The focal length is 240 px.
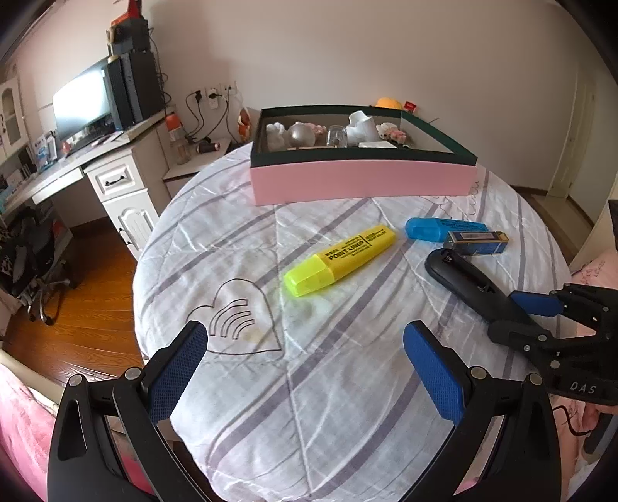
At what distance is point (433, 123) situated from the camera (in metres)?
1.25

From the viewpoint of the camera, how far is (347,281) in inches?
6.86

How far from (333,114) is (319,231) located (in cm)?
29.6

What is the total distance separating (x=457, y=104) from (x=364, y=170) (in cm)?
163.3

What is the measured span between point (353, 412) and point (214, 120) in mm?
1411

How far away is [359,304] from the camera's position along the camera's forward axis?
6.29 inches

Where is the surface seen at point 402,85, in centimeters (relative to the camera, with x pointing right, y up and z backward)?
(59.3, 100.7, -107.1)

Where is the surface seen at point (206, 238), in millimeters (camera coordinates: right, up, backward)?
(-90, 14, -210)

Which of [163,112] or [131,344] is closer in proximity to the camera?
[131,344]

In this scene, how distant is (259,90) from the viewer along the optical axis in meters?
1.05

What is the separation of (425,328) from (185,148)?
4.011ft

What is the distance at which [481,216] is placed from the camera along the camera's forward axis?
0.754 feet

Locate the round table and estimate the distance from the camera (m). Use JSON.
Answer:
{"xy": [309, 405], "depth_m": 0.113}

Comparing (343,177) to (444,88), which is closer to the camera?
(343,177)

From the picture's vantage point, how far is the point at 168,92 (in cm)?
94.0

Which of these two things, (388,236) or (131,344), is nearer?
(388,236)

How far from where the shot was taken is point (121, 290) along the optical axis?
1.03 m

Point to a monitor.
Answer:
(81,104)

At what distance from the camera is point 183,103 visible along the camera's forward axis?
100.5 cm
